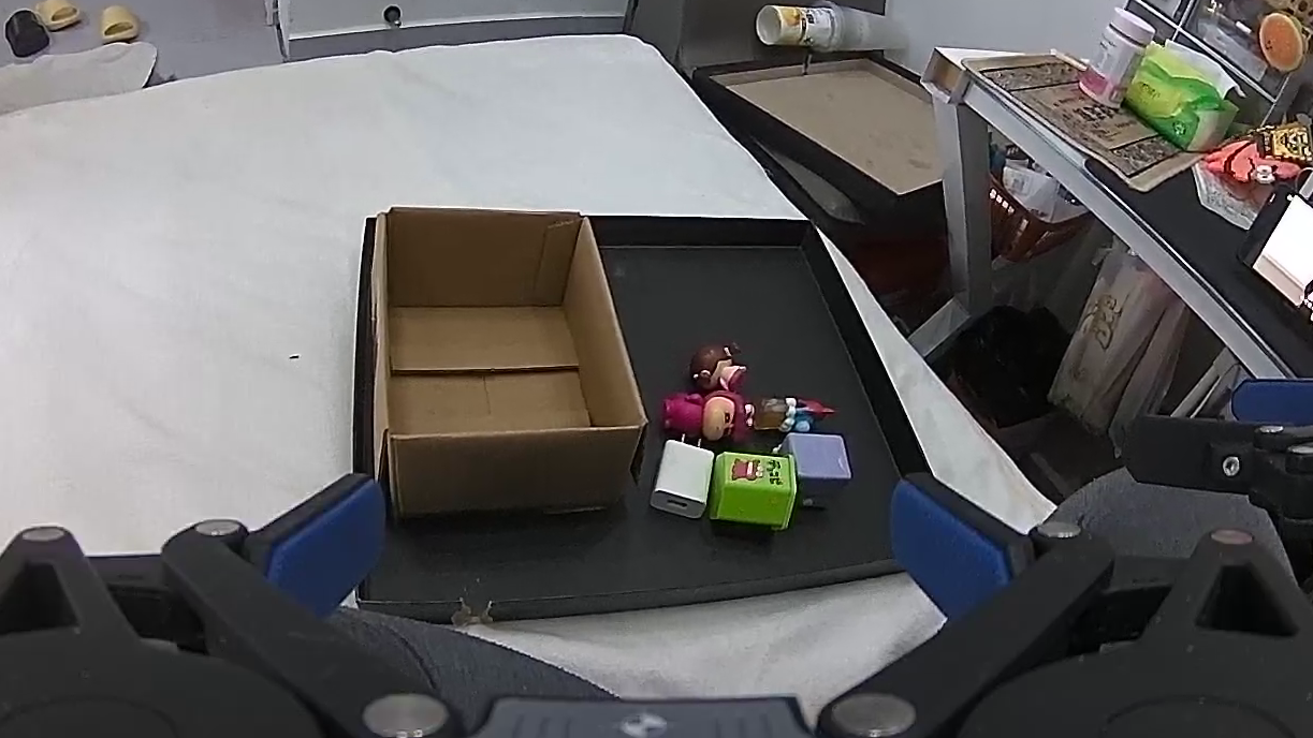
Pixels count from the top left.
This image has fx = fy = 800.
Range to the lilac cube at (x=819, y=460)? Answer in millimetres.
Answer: Approx. 533 mm
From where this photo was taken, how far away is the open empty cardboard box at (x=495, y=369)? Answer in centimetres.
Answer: Approx. 57.0 cm
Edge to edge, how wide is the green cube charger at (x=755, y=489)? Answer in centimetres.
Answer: Approx. 5.6 cm
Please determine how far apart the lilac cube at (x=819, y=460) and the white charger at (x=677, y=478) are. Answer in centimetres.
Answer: Approx. 9.9 cm
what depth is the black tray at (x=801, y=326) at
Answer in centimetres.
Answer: Approx. 68.4 cm
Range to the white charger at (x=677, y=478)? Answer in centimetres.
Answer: Approx. 52.4 cm
